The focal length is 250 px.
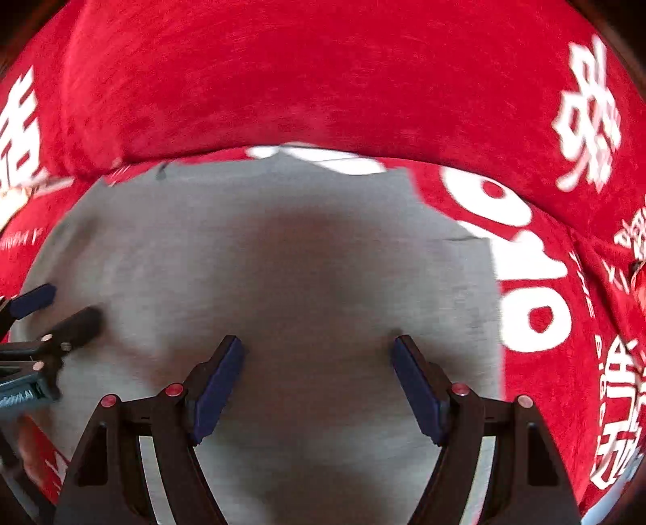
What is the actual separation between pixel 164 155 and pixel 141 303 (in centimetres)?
17.5

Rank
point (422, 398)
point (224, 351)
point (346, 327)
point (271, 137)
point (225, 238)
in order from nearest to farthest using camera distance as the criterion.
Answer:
1. point (422, 398)
2. point (224, 351)
3. point (346, 327)
4. point (225, 238)
5. point (271, 137)

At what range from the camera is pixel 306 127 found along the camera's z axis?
178mm

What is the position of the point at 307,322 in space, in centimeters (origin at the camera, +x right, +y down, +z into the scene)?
(-0.5, 2.5, 12.4)

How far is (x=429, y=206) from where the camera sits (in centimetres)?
17.7

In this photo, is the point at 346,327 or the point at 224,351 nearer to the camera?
the point at 224,351

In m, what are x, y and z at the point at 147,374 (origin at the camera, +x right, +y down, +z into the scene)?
(-0.090, 0.054, 0.103)

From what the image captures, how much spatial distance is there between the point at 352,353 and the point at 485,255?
0.407 ft

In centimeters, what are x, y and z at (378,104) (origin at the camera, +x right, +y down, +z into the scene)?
(4.5, -12.5, 15.1)

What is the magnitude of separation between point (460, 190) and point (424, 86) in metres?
0.10

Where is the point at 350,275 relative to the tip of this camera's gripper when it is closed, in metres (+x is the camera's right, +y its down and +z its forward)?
(0.018, -0.035, 0.009)

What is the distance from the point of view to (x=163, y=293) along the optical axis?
0.13m

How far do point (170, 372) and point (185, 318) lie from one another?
0.03 metres

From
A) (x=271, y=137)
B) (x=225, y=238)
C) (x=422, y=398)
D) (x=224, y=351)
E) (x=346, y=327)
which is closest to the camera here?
(x=422, y=398)

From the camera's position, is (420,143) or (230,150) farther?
(230,150)

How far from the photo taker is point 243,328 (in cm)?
12.0

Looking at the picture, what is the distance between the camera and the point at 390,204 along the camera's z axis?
16.9 centimetres

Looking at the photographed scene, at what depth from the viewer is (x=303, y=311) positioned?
0.13 meters

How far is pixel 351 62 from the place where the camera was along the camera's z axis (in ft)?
0.40

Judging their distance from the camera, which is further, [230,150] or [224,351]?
[230,150]

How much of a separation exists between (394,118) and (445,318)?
5.88 inches

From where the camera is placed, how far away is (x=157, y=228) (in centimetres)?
16.0

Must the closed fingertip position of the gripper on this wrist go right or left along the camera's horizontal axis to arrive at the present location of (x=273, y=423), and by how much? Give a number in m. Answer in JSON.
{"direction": "left", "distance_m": 0.021}

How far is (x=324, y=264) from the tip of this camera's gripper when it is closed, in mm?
43

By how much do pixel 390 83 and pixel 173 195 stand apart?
0.19 m

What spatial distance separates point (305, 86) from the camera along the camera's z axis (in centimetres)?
14.3

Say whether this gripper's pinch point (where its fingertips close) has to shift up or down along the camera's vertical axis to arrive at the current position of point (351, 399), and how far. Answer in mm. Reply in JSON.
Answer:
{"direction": "down", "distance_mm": 22}
